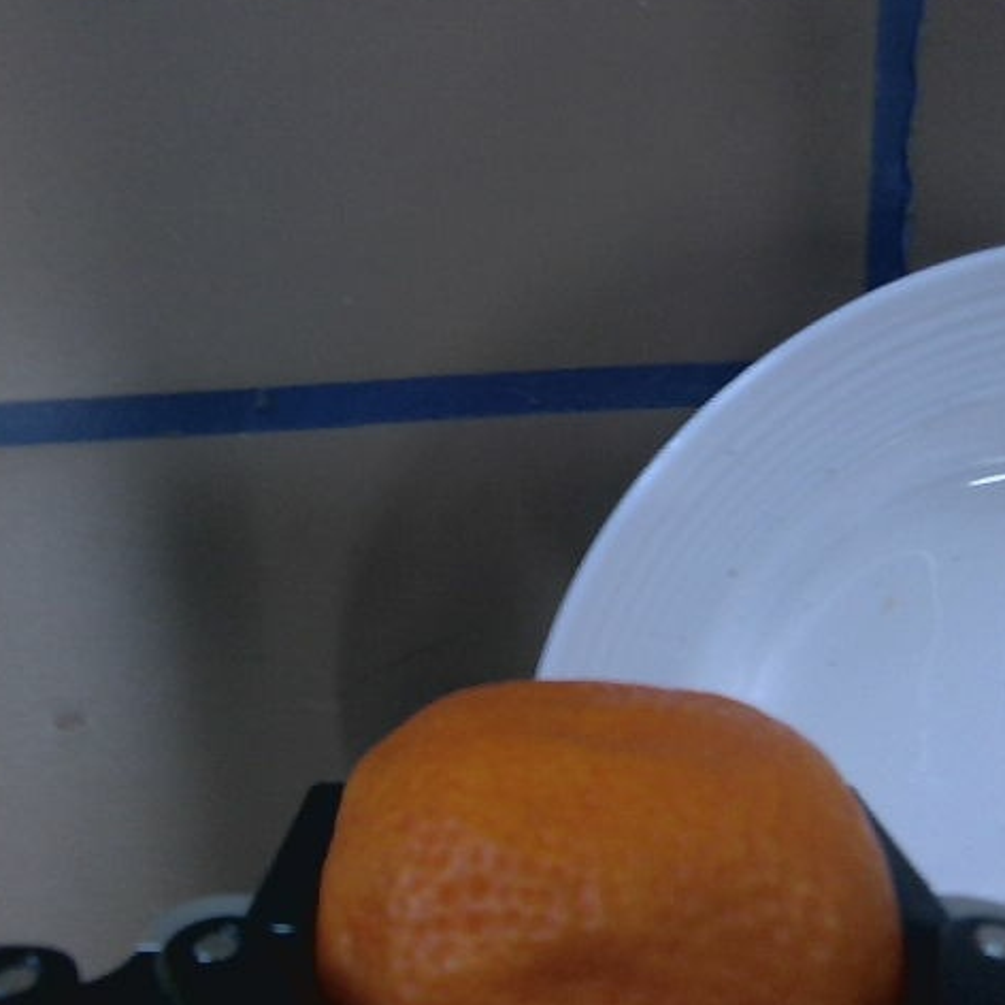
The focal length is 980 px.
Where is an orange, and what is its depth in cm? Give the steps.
Location: (552, 842)
Opposite edges: (333, 844), (878, 844)
Span in pixels = 878 − 333 = 545 px
Actual span ≈ 6.9 cm
Depth = focal length × actual span / span in pixels = 980 × 6.9 / 545 = 12.4 cm
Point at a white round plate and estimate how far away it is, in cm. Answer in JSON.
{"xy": [897, 544], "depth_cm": 21.9}
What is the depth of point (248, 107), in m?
0.201
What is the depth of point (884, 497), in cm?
21.4
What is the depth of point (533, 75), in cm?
20.2
